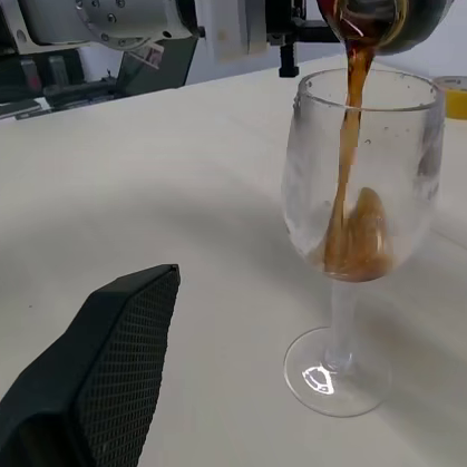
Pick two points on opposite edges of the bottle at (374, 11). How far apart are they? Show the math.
True size ≈ 5.4 cm
Edge pixels: (321, 11), (447, 11)
Size in the image = 447 − 321 = 126 px
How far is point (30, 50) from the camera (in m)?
0.28
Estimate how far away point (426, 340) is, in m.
0.30
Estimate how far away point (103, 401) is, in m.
0.06
